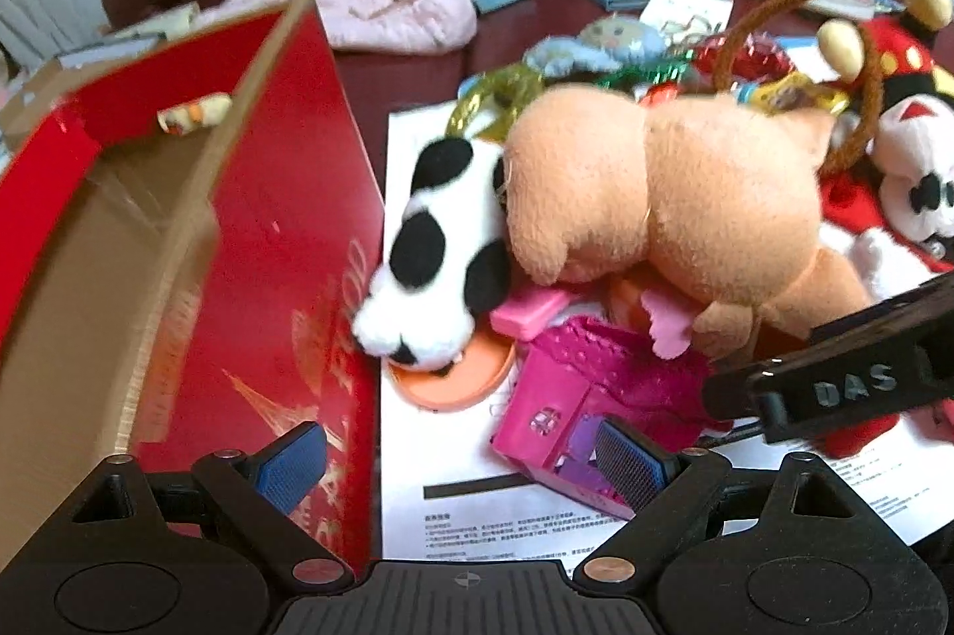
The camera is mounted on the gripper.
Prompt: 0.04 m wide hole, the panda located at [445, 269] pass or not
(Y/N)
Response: N

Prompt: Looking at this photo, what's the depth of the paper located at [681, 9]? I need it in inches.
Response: Looks like 23.0 in.

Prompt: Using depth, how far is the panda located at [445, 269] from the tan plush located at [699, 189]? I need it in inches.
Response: Roughly 6.0 in in a straight line.

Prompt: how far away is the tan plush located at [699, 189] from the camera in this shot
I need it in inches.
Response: Looks like 8.3 in.

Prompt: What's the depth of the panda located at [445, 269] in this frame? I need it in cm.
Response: About 29.3 cm.

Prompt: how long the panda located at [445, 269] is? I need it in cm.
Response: Roughly 16.0 cm.

